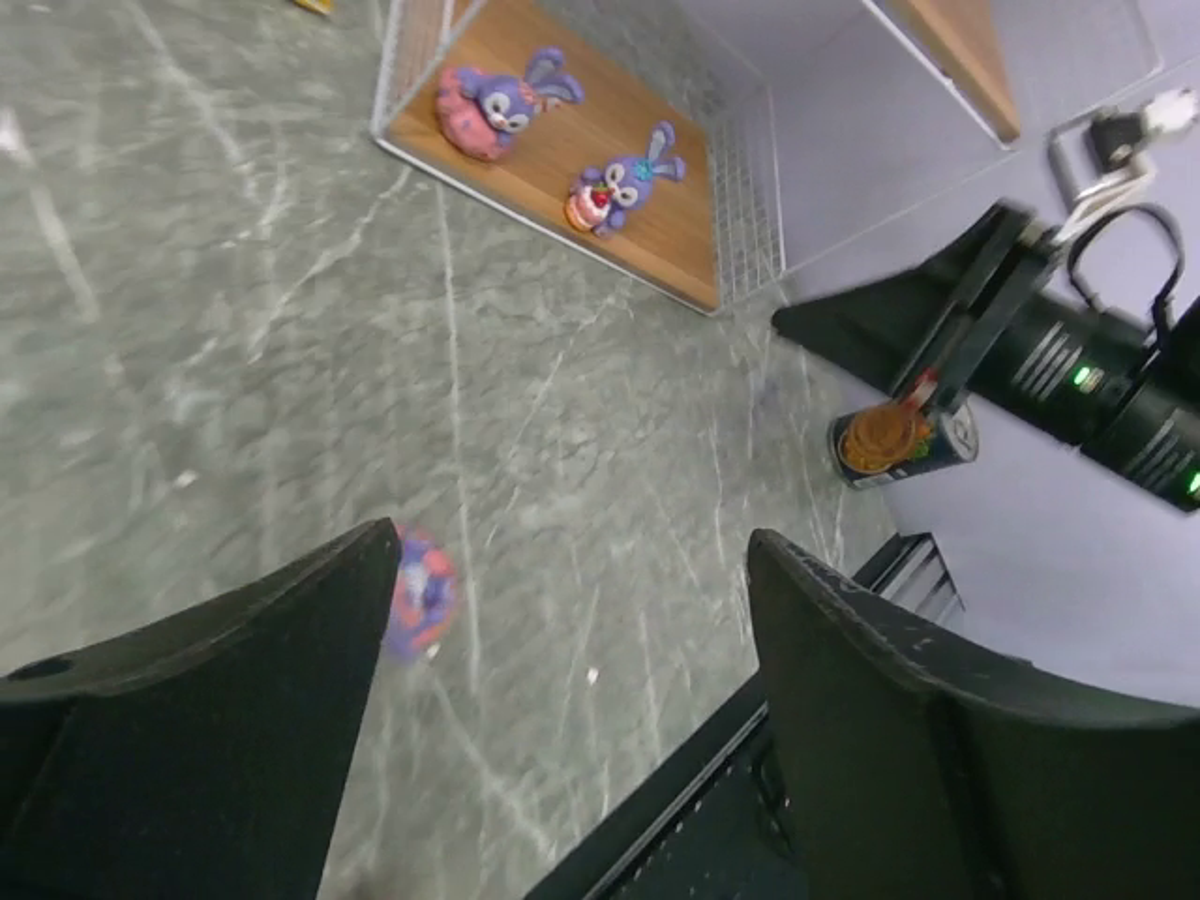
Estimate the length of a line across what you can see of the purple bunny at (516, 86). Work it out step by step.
Actual span ≈ 5.8 cm
Edges: (480, 109), (563, 59)
Span in the image = √((563 - 480)² + (109 - 59)²) = 97 px
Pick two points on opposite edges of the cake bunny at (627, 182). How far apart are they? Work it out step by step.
Actual span ≈ 7.7 cm
Edges: (568, 221), (666, 158)
Span in the image = √((666 - 568)² + (221 - 158)²) = 117 px
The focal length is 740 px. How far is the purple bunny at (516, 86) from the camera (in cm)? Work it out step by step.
Depth = focal length × actual span / span in the image = 740 × 5.8 / 97 = 44.2 cm
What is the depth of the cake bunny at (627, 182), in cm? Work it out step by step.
Depth = focal length × actual span / span in the image = 740 × 7.7 / 117 = 48.7 cm
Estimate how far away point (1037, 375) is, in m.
0.31
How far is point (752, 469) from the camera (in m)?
0.60
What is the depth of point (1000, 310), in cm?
31.1
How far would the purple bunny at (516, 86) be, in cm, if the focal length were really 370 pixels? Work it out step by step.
Depth = focal length × actual span / span in the image = 370 × 5.8 / 97 = 22.1 cm
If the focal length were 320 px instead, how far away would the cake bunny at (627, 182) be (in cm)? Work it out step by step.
Depth = focal length × actual span / span in the image = 320 × 7.7 / 117 = 21.1 cm
